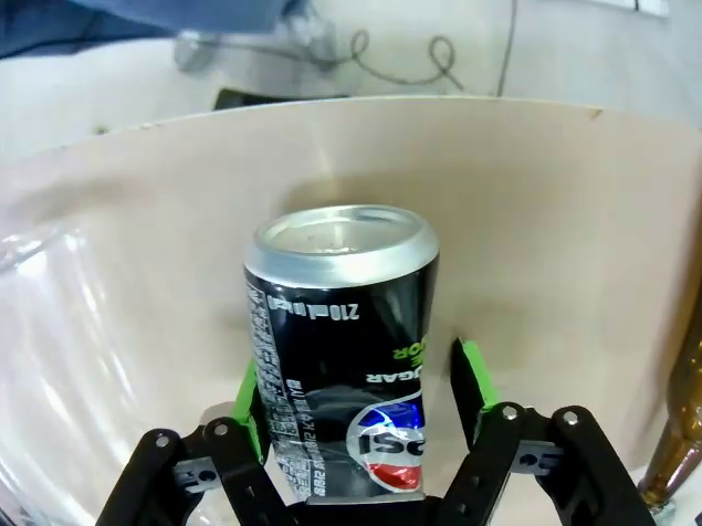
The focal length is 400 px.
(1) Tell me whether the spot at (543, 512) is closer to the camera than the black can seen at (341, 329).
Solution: No
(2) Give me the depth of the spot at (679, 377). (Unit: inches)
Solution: The camera is 5.6 inches from the spot at (679, 377).
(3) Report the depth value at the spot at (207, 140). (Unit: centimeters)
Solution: Depth: 11.6 centimeters.
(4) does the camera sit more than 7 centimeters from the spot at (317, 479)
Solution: Yes
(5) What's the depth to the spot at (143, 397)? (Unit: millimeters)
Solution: 162 millimeters.
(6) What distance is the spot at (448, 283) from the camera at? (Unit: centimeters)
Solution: The camera is 13.4 centimeters from the spot at (448, 283).
